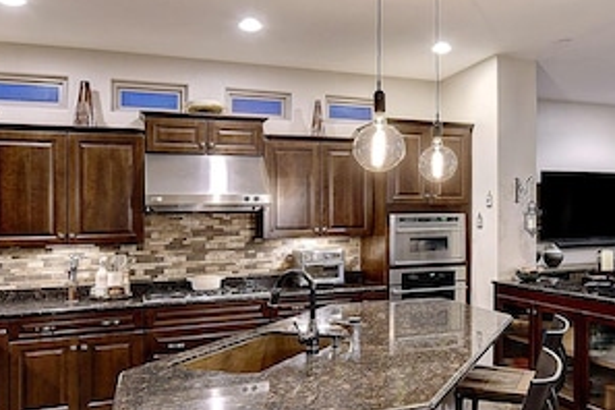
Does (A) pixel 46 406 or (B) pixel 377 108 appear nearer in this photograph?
(B) pixel 377 108

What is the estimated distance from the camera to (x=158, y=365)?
2.60 metres

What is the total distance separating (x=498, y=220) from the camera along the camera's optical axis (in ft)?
18.0

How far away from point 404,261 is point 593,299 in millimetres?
1829

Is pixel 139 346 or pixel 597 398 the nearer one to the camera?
pixel 597 398

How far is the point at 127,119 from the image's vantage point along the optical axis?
573 centimetres

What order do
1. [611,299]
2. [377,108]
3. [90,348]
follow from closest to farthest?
[377,108]
[611,299]
[90,348]

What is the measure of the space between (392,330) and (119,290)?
272 centimetres

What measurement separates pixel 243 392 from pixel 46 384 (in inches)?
123

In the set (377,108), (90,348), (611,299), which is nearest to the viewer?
(377,108)

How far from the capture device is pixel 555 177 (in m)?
6.99

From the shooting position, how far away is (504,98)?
5592 millimetres

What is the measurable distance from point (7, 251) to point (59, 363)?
1097 millimetres

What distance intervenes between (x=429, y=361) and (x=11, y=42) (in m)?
4.45

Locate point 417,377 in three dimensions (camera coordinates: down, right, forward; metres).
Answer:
(0.63, 0.40, 2.24)

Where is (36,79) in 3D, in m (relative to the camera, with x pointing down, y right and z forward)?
(-0.93, -2.06, 5.57)

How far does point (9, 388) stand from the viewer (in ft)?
15.2

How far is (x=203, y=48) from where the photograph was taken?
5.58 m

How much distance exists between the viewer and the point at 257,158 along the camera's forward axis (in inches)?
219

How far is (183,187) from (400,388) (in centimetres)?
355

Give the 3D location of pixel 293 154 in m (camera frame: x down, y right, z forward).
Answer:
(-0.41, -0.09, 5.74)

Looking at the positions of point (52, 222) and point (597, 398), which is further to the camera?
point (52, 222)

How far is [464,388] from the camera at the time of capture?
9.37ft
